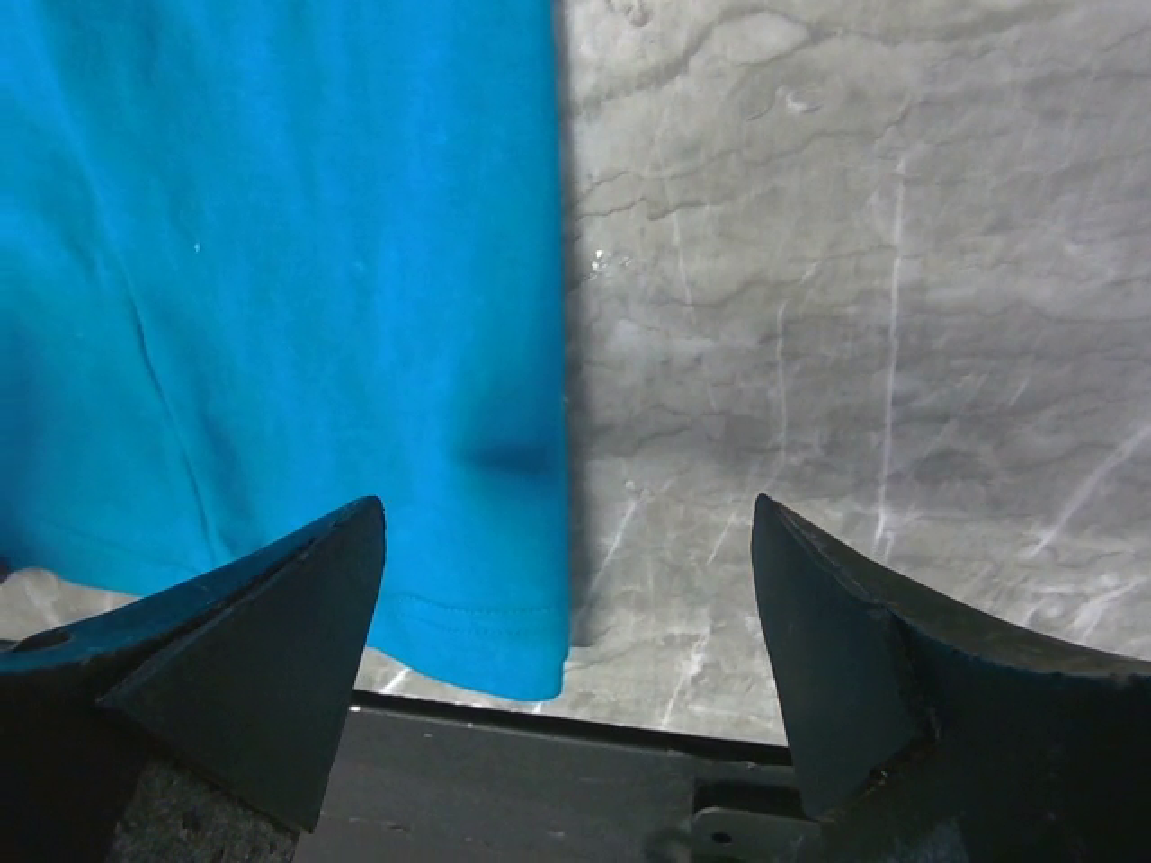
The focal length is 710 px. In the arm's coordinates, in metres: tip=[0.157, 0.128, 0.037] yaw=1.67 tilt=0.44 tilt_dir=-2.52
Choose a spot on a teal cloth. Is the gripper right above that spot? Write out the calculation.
Teal cloth: at (281, 295)
Going straight down, the gripper lands at: (597, 447)
Offset right in the image ≈ -0.076 m
Offset up in the image ≈ 0.037 m
Image right, in the arm's axes = (cos(yaw), sin(yaw)) = (cos(1.67), sin(1.67)) = (-0.099, 0.995)
Image up, in the arm's axes = (-sin(yaw), cos(yaw)) = (-0.995, -0.099)
Move = offset right × image right + offset up × image up = -0.076 × (-0.099, 0.995) + 0.037 × (-0.995, -0.099) = (-0.029, -0.079) m
Goal = tip + move = (0.157, 0.128) + (-0.029, -0.079) = (0.128, 0.049) m
Distance to move = √((-0.029)² + (-0.079)²) = 0.084 m
Lined up (within 0.02 m)? 0.084 ≥ 0.02, so no
